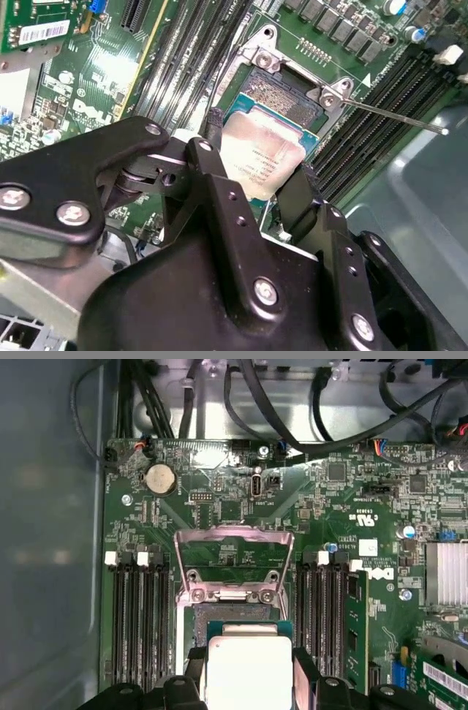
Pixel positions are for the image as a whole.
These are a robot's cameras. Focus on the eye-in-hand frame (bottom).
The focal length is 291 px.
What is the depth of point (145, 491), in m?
0.202
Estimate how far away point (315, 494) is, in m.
0.203
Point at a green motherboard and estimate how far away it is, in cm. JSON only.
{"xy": [329, 504], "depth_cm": 20.3}
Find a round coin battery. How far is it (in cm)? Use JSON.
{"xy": [161, 478], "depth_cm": 19.6}
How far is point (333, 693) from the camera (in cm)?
9.7
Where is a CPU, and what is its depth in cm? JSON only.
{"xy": [249, 674], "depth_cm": 14.3}
